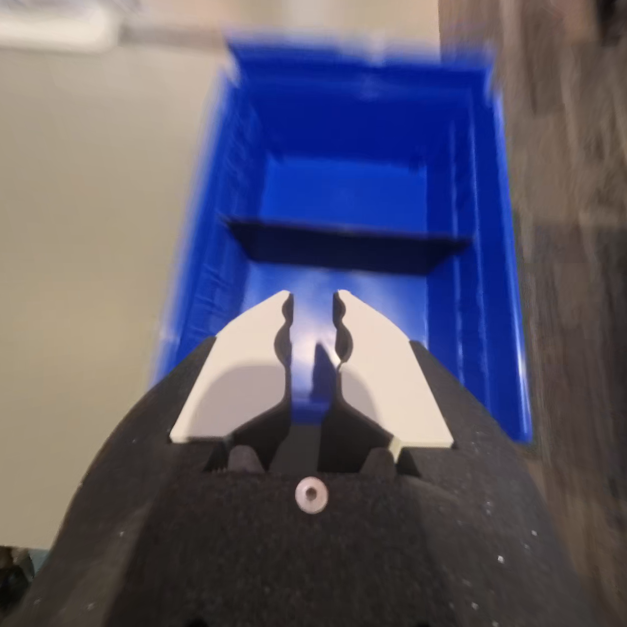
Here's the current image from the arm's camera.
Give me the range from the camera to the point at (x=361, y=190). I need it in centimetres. I'd estimate 30.1cm.
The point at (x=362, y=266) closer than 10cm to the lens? No.
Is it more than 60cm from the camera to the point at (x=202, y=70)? No.
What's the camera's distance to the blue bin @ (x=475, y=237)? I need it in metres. Approximately 0.202m.
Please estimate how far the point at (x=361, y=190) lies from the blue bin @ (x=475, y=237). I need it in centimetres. roughly 14.6cm
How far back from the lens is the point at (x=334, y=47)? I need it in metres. Somewhere near 0.210m.
